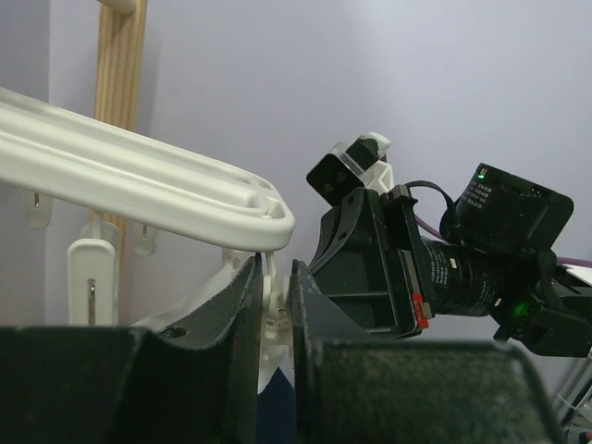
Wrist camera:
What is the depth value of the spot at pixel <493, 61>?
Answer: about 507 mm
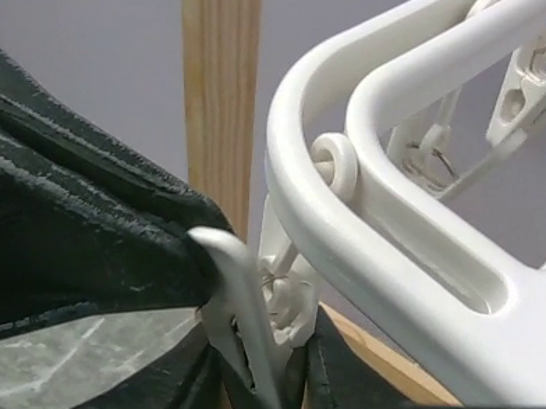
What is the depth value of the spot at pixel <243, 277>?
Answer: about 95 mm
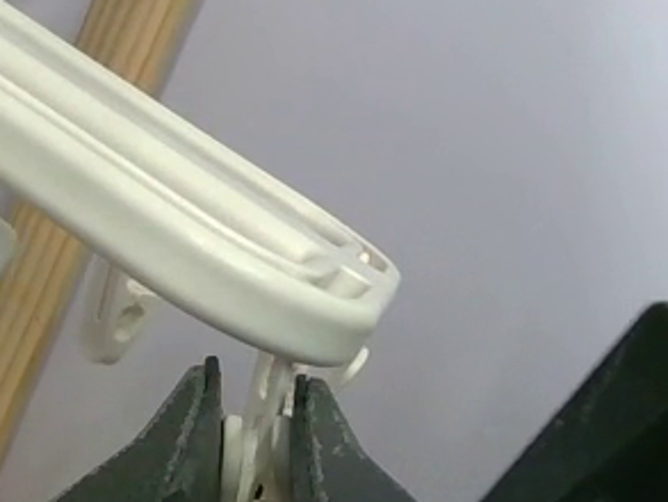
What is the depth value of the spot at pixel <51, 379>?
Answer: about 593 mm
